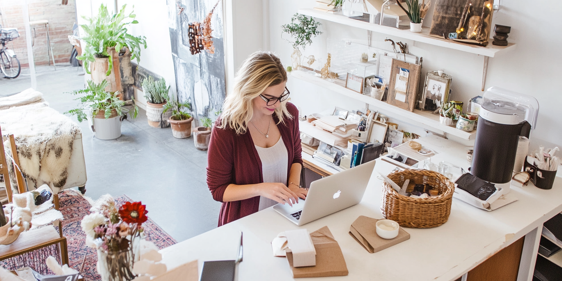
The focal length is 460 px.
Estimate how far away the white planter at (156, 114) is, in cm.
566.0
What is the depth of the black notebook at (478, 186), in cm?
221.3
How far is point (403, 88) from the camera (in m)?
2.984
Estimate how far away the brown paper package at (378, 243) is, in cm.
189.6
